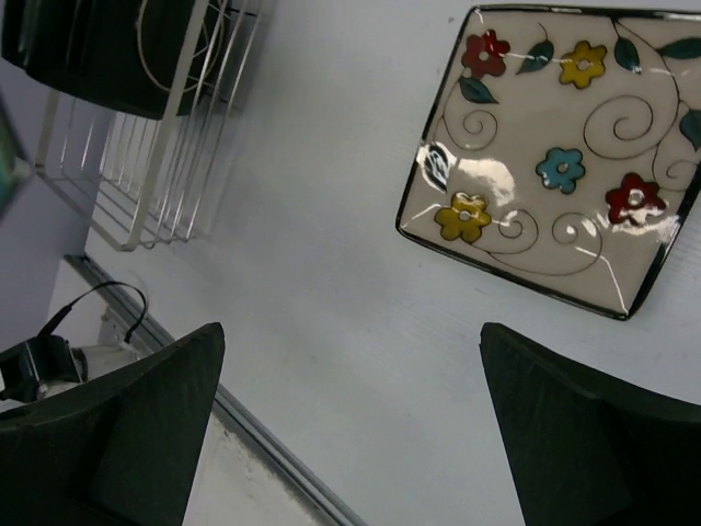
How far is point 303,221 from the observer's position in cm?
49.7

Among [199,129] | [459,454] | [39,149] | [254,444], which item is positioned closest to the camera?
[459,454]

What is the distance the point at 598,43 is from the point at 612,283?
0.594ft

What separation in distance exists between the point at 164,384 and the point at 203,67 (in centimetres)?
50.5

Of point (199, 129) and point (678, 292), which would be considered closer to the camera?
point (678, 292)

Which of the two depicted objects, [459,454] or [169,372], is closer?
[169,372]

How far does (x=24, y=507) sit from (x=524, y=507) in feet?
0.360

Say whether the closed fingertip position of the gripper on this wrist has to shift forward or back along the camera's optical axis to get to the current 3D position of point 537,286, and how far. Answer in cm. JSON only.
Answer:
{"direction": "forward", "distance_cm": 18.8}

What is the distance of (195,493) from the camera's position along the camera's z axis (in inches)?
23.20

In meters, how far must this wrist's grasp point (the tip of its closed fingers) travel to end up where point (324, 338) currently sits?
0.333

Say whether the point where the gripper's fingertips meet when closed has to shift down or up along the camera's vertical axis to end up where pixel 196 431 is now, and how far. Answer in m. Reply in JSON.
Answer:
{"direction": "down", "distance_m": 0.025}

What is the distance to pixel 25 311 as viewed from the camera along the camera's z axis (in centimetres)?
81.4

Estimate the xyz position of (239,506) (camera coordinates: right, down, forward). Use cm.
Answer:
(-14.7, 30.4, 53.9)

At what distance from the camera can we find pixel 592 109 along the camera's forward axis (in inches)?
12.80

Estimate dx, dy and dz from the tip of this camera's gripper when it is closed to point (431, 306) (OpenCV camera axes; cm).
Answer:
(7.3, 1.5, 25.7)

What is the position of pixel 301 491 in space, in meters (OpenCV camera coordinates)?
(-0.062, 0.256, 0.487)

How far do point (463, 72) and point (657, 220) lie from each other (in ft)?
0.654

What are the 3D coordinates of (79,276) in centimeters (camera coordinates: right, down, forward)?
(-50.8, 2.0, 78.5)

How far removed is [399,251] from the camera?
427 mm

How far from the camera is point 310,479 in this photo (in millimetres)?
481

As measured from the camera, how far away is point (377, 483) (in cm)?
43.3

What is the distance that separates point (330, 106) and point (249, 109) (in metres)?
0.135

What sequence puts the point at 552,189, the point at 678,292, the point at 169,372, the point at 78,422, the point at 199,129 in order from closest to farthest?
the point at 78,422 → the point at 169,372 → the point at 678,292 → the point at 552,189 → the point at 199,129

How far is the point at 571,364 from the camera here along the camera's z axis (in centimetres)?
10.2

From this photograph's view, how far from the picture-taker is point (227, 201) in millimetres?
574

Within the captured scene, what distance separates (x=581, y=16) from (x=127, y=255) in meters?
0.695

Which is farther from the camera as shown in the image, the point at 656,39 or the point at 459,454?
the point at 459,454
